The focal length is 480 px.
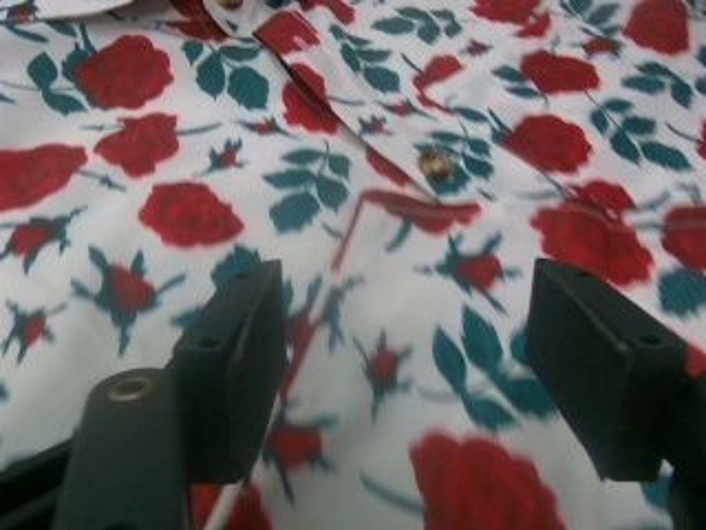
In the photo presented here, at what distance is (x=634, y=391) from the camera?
68mm

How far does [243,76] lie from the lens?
0.186 metres

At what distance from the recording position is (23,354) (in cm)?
11.8

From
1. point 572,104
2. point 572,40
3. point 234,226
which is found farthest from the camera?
point 572,40

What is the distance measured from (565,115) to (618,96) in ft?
0.098

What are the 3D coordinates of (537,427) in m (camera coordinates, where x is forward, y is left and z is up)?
(0.118, -0.046, -0.040)

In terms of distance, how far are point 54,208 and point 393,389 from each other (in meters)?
0.115

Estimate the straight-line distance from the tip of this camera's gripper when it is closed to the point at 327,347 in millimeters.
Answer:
27

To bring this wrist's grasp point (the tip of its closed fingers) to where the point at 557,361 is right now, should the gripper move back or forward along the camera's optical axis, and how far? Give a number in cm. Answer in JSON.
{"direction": "back", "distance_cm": 2.6}

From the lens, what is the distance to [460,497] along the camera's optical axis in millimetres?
107

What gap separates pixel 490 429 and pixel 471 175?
8.7cm

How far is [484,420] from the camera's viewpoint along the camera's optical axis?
11.8 cm

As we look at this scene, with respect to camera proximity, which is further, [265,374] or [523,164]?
[523,164]

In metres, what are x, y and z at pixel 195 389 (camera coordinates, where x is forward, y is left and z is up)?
(0.069, 0.023, -0.018)

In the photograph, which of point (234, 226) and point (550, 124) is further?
point (550, 124)

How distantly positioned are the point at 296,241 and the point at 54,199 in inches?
2.98

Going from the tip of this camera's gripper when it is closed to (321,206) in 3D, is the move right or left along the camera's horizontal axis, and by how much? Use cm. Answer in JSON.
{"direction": "left", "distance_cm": 2.2}

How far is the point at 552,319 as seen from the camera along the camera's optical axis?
8.9cm

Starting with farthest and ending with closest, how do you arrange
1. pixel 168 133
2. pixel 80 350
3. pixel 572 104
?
pixel 572 104
pixel 168 133
pixel 80 350

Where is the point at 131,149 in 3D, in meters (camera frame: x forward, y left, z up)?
(0.163, 0.075, 0.039)

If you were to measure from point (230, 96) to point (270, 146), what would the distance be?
1.21 inches

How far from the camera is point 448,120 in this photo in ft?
0.601

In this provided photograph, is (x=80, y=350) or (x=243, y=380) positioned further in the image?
(x=80, y=350)

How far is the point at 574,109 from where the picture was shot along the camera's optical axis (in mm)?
191

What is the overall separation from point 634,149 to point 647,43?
0.248 feet

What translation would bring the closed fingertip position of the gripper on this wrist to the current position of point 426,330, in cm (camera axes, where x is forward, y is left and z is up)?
(1.8, -0.9, -1.0)

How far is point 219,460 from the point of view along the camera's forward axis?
7.1 centimetres
